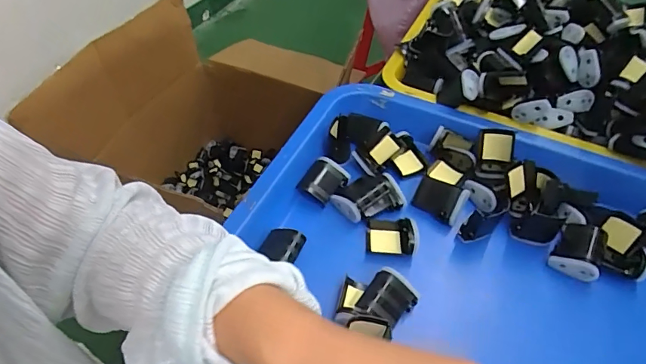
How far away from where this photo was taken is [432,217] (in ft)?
1.249

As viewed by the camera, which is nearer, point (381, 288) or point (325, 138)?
point (381, 288)

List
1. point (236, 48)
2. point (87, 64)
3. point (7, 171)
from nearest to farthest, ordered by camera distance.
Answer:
1. point (7, 171)
2. point (87, 64)
3. point (236, 48)

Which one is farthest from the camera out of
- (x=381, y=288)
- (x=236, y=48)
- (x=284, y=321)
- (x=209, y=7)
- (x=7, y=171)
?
(x=209, y=7)

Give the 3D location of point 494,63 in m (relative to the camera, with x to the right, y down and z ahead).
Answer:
(0.172, -0.118, 0.434)

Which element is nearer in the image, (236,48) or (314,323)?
(314,323)

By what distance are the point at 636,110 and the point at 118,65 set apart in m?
0.862

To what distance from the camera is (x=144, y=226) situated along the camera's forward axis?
0.267 metres

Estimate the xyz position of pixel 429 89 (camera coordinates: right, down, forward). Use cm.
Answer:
(11.3, -9.8, 46.0)

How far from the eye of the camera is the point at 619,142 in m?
0.405

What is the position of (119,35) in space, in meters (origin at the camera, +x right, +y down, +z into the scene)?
(-0.392, -0.282, 0.835)

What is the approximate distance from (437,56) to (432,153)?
118mm

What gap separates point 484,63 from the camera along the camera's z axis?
17.23 inches

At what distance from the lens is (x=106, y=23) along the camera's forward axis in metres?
1.733

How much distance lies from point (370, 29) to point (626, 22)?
2.442ft

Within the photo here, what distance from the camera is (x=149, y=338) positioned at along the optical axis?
0.804 feet

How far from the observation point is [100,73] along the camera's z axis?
855 millimetres

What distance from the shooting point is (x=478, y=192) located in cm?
39.1

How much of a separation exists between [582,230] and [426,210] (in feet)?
0.420

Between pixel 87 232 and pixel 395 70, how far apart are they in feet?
1.153

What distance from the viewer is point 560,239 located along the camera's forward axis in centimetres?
36.7

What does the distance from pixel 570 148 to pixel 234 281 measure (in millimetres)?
345

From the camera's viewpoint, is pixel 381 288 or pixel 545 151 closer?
pixel 381 288
